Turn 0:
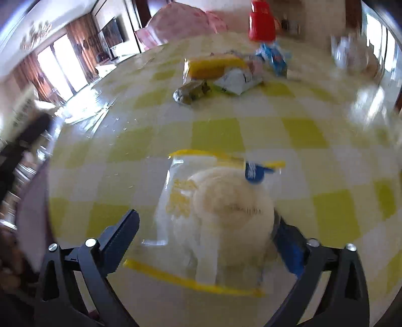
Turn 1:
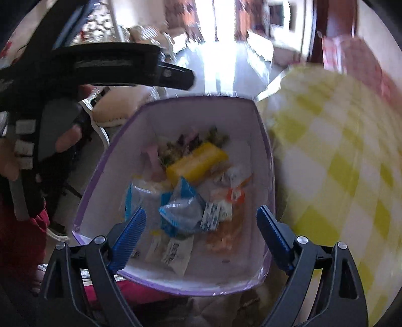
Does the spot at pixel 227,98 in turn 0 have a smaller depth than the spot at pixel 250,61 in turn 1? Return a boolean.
true
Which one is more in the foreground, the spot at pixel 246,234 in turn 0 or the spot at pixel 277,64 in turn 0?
spot at pixel 246,234 in turn 0
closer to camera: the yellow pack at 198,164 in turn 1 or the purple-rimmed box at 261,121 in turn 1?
purple-rimmed box
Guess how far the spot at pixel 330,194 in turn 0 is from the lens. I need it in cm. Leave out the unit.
12.2
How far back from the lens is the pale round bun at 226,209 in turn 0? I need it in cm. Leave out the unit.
9.2
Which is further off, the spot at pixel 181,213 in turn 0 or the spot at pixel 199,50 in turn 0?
spot at pixel 199,50 in turn 0
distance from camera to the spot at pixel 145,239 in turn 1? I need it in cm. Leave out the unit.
22.9
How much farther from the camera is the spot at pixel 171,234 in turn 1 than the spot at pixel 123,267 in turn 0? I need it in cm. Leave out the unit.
11.2
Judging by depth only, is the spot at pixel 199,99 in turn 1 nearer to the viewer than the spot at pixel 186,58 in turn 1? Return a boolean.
true
